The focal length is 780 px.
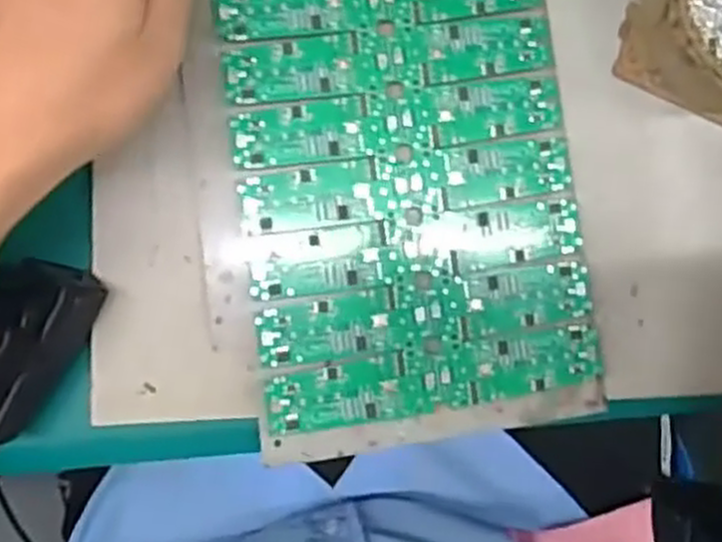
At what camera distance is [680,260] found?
351mm

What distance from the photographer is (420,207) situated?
0.350 metres

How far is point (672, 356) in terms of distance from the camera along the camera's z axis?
13.84 inches

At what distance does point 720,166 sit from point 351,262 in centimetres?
17.9

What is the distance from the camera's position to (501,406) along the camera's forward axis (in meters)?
0.358

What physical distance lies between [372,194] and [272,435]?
0.372 feet

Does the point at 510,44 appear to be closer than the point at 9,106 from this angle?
No

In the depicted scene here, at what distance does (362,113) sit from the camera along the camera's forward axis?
350mm

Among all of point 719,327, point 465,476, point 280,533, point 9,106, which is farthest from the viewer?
point 465,476

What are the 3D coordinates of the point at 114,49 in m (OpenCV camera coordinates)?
(-0.086, -0.079, 0.283)

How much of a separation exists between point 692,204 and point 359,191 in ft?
0.514

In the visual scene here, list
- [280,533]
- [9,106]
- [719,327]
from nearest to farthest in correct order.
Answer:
[9,106], [719,327], [280,533]

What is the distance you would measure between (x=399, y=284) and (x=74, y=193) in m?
0.146

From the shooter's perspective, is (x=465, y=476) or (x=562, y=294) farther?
(x=465, y=476)

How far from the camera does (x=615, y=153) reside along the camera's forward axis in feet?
1.175

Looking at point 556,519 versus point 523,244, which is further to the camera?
point 556,519

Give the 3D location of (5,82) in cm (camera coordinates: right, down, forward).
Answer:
(-11.6, -6.3, 27.0)

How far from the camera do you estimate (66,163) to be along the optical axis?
0.285 m

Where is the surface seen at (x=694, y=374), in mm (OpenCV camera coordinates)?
(154, 48, 348)

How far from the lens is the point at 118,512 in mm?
517

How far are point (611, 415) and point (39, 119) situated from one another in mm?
266

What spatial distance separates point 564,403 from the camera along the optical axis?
35.6 cm

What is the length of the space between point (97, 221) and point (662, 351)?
26.2cm
